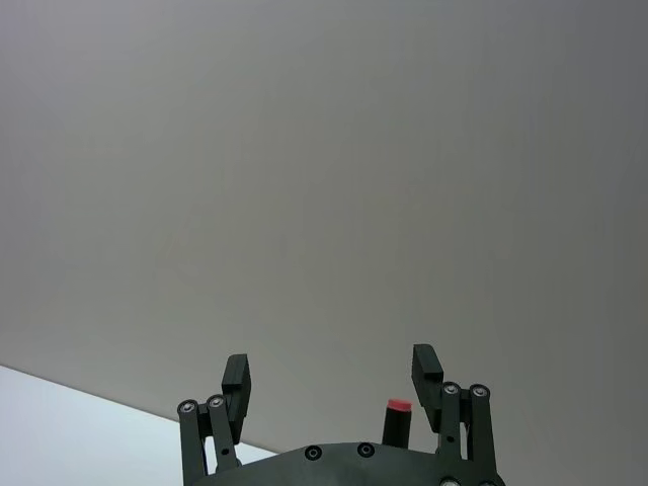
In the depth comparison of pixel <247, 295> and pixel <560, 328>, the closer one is pixel <560, 328>.
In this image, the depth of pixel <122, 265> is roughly 46 cm.
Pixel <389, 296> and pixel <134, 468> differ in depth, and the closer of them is pixel <389, 296>.
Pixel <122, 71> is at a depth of 39 cm.
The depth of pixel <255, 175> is 35 cm.
